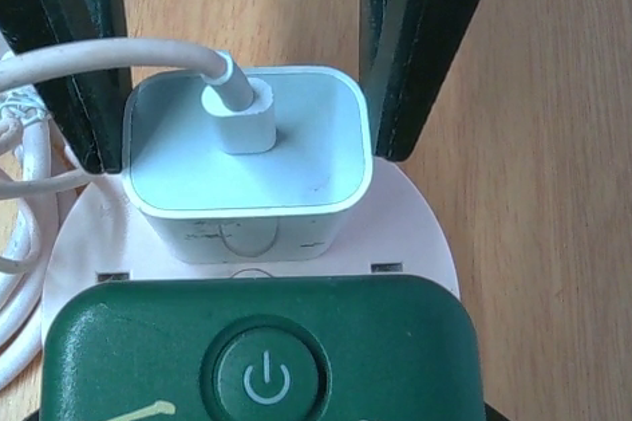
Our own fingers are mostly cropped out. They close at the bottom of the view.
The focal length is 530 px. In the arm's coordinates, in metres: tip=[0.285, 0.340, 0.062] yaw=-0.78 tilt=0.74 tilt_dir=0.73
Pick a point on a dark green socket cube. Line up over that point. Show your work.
Dark green socket cube: pixel (232, 416)
Going straight down, the gripper lands at: (263, 415)
Error right in the picture ≈ -0.005 m
Error up in the picture ≈ 0.002 m
Picture right, in the arm's axes = (cos(yaw), sin(yaw)) = (cos(-0.78), sin(-0.78)) = (0.711, -0.703)
Picture up, in the arm's axes = (-sin(yaw), cos(yaw)) = (0.703, 0.711)
Move = error right × picture right + error up × picture up = -0.005 × (0.711, -0.703) + 0.002 × (0.703, 0.711) = (-0.002, 0.005) m
New position = tip + move = (0.285, 0.340) + (-0.002, 0.005) = (0.283, 0.345) m
Distance to move = √((-0.002)² + 0.005²) = 0.005 m
Lined up already (within 0.02 m)? 0.005 < 0.02, so yes
